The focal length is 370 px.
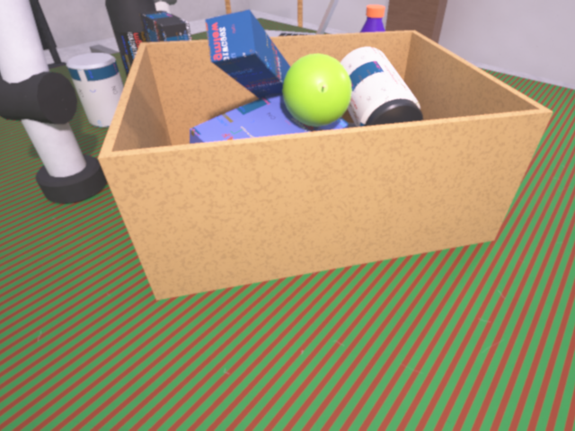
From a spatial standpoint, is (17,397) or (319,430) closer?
(319,430)

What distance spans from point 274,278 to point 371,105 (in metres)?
0.241

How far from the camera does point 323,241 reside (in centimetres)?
38.8

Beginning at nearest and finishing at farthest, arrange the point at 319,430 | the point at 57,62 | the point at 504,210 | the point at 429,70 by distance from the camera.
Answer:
the point at 319,430
the point at 504,210
the point at 429,70
the point at 57,62

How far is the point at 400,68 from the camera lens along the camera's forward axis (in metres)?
0.590

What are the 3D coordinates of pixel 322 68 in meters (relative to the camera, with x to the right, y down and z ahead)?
(0.037, -0.154, 0.389)

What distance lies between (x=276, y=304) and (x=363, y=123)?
250 mm

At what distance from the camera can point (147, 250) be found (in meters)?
0.352

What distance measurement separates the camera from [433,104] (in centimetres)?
52.5

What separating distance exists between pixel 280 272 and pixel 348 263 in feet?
0.254

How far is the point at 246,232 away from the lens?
0.360m

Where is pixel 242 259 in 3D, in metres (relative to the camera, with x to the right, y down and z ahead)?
(-0.046, 0.045, 0.382)

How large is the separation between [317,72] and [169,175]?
0.627ft

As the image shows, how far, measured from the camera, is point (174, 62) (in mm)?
528

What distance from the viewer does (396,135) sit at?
32.1 cm

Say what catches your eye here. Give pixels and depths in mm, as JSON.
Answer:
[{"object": "can", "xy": [97, 85], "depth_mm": 644}, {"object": "jar", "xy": [378, 91], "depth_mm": 455}, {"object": "box", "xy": [246, 53], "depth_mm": 342}]

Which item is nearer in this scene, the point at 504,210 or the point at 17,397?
the point at 17,397

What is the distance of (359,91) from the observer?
47.8 cm
